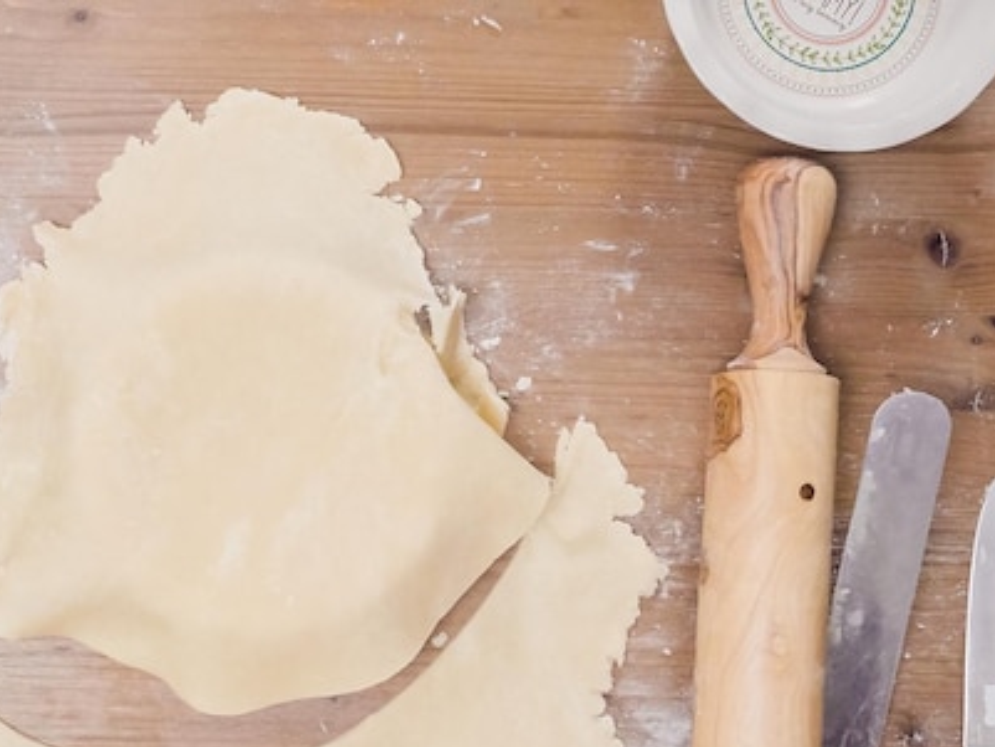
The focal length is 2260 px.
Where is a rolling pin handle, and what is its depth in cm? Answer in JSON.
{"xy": [782, 256], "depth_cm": 98.9}
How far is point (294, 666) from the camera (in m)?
1.023
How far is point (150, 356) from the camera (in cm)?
101.9
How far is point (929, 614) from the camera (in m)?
1.026
